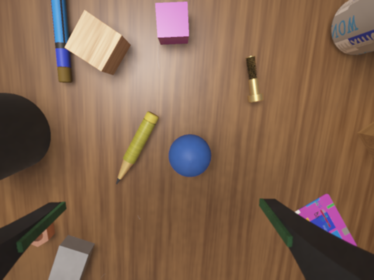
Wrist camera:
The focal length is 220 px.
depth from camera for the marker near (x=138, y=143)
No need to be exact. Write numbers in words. twenty-two centimetres
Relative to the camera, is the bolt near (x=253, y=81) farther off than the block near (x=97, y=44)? yep
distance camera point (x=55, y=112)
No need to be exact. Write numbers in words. twenty-three centimetres
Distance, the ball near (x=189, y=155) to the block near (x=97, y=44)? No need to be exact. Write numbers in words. twelve centimetres
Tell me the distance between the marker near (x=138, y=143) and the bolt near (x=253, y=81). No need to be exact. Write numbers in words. thirteen centimetres
